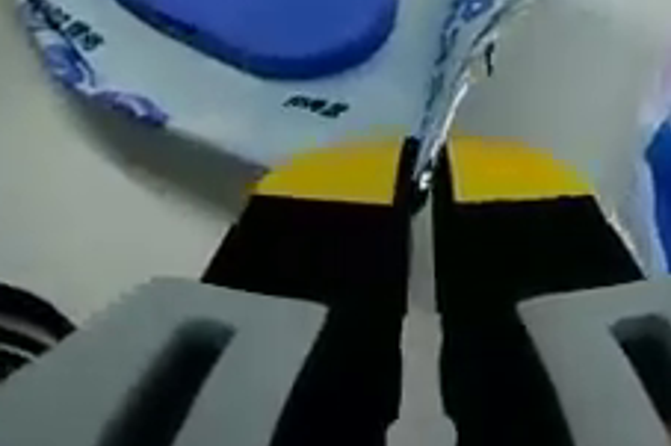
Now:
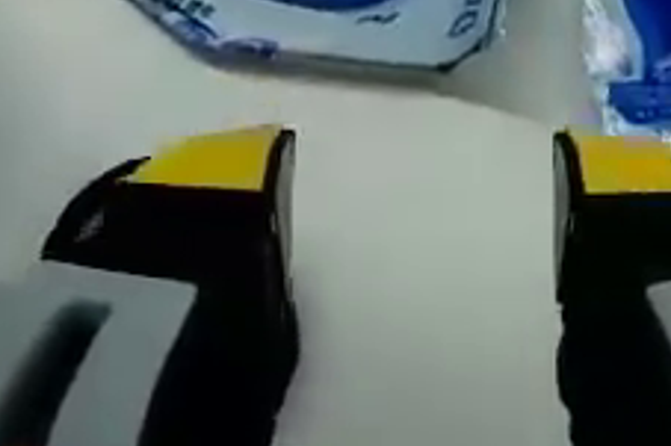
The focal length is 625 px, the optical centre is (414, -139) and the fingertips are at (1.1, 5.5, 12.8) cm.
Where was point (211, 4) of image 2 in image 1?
[100, 34]
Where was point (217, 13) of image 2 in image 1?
[104, 47]
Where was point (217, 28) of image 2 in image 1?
[98, 68]
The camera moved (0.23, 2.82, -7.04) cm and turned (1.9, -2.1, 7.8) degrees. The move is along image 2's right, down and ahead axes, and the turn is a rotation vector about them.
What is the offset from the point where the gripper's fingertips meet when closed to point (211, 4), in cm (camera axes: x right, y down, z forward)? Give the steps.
Same point in image 1: (100, 34)
Lens distortion: too large to triangulate
Estimated depth ~ 24.6 cm
Right of the camera ~ -8.5 cm
Down from the camera ~ 6.0 cm
From the fingertips = (right, down, depth) - fingertips = (-8.5, 6.0, 24.6) - (1.1, 5.5, 12.8) = (-9.6, 0.5, 11.8) cm
If I closed now, would that point be between the fingertips? no
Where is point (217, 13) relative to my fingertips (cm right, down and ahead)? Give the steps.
Same point in image 1: (104, 47)
Lens distortion: too large to triangulate
Estimated depth ~ 24.1 cm
Right of the camera ~ -8.1 cm
Down from the camera ~ 6.2 cm
From the fingertips = (right, down, depth) - fingertips = (-8.1, 6.2, 24.1) - (1.1, 5.5, 12.8) = (-9.2, 0.7, 11.3) cm
If I closed now, would that point be between the fingertips? no
